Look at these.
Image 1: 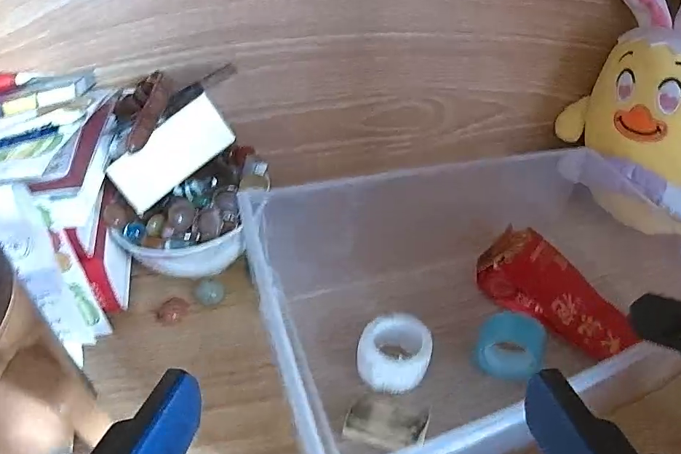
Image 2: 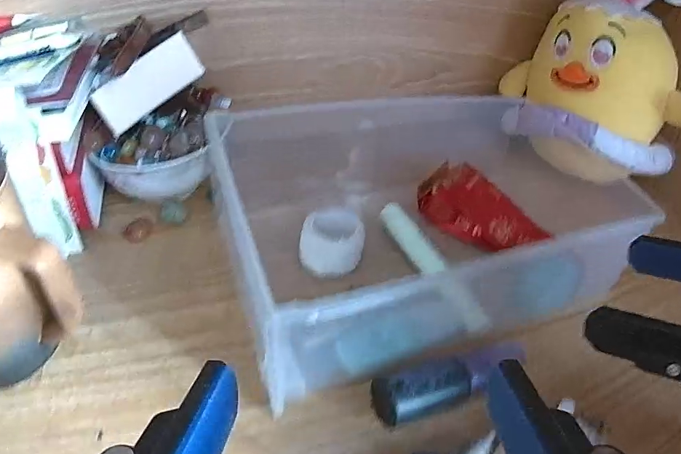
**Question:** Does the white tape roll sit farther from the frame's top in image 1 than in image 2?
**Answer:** yes

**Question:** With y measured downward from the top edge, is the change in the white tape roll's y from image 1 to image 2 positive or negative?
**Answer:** negative

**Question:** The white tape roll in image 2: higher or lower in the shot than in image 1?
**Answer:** higher

